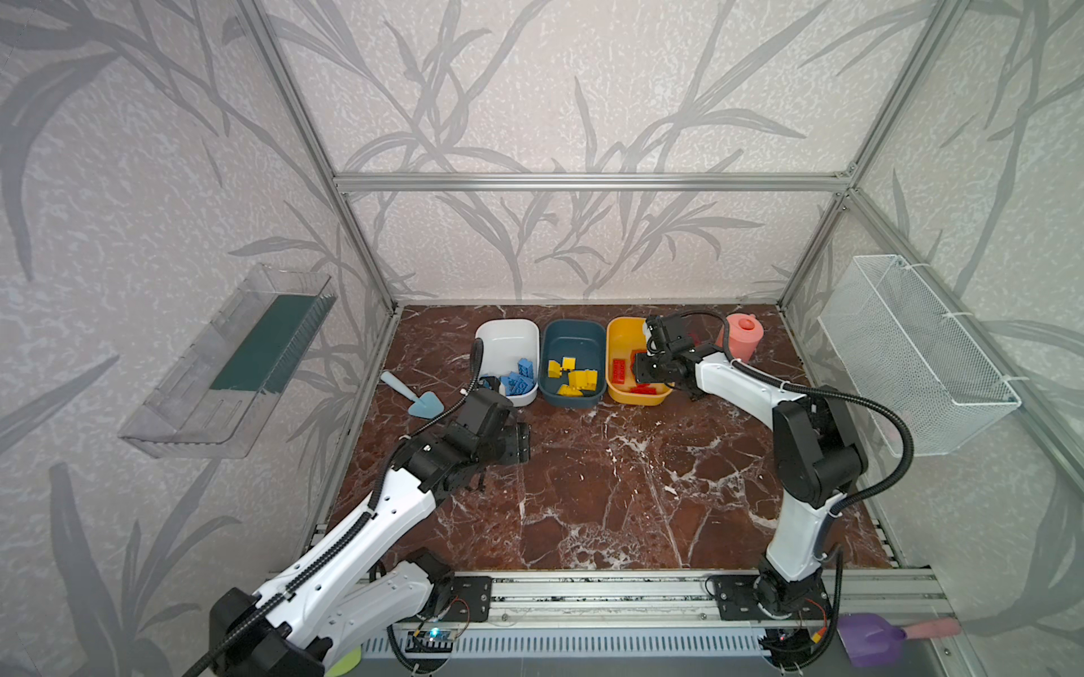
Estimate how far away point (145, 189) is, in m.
0.56
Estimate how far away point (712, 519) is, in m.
0.84
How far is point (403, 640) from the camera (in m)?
0.71
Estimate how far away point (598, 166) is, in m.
0.96
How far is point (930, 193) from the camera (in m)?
0.79
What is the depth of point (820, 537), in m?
0.59
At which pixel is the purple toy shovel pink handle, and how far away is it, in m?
(870, 641), 0.702 m
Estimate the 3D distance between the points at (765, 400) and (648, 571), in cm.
43.7
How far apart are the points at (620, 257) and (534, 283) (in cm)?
26.2
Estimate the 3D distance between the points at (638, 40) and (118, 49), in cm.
76.4
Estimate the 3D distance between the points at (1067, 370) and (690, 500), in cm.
60.0
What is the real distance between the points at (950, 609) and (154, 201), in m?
1.43
